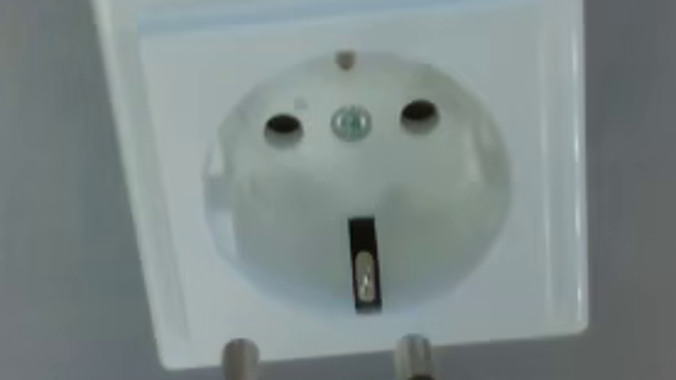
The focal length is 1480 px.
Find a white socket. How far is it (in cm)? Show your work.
Location: (339, 8)
Edges: (115, 114), (580, 68)
Size in pixels = sqrt((580 - 115)^2 + (114 - 68)^2) = 467 px
True size: about 5.9 cm
Depth = focal length * true size / size in pixels = 1480 * 5.9 / 467 = 18.7 cm
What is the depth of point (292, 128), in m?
0.207
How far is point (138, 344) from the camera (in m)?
0.265
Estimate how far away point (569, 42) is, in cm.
18.3
